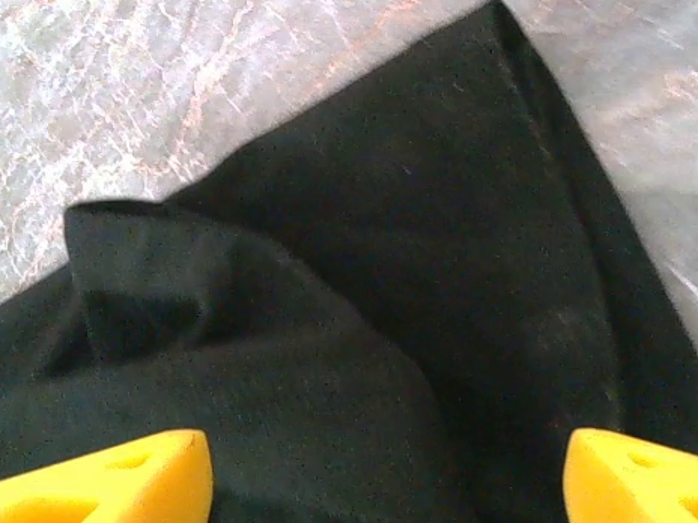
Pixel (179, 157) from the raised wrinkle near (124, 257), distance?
Best guess: 5 centimetres.
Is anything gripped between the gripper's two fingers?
No, the fingers are apart and nothing appears to be gripped between them.
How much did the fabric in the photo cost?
The photo can't tell us what the fabric cost.
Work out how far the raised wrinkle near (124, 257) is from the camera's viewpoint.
15 centimetres, roughly.
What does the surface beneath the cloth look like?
Pale grey with a marbled, veined look
